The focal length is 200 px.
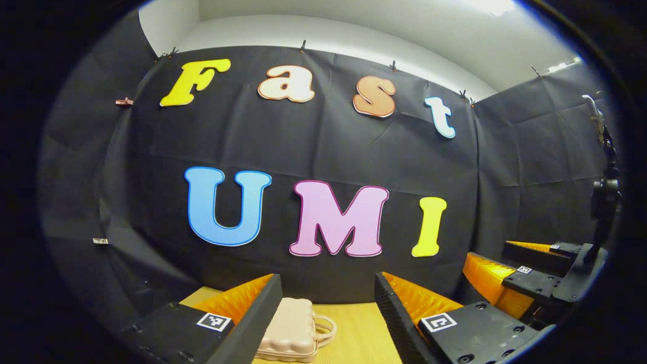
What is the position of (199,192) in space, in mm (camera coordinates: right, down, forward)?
(-452, 38, 626)

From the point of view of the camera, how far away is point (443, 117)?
93.1cm

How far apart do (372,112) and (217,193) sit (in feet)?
2.447

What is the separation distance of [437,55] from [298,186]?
280.7 cm

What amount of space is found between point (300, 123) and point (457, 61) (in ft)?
9.897

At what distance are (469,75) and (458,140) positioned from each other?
222.3 cm

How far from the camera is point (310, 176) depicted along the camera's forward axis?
70.8cm

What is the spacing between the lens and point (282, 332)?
13.83 inches

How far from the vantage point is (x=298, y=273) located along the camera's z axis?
0.689 meters

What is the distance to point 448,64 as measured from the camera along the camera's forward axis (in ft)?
5.914

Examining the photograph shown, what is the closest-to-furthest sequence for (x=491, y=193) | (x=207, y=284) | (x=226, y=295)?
1. (x=226, y=295)
2. (x=207, y=284)
3. (x=491, y=193)

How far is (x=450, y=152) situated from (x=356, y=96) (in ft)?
1.911

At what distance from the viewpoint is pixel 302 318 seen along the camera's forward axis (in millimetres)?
436

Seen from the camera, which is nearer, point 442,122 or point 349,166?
point 349,166

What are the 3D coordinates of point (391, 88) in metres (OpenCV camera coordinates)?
(0.345, -0.557, 0.894)

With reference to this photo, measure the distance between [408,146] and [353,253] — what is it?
0.576 m

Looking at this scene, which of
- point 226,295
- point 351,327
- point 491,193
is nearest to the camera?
point 226,295

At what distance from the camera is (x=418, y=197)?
0.787 m

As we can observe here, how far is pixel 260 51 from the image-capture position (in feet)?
2.532

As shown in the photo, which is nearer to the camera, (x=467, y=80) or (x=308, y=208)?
(x=308, y=208)

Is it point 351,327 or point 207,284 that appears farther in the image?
point 207,284

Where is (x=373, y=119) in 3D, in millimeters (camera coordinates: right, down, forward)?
(218, -313, 819)

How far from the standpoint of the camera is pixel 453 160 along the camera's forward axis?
0.881 m
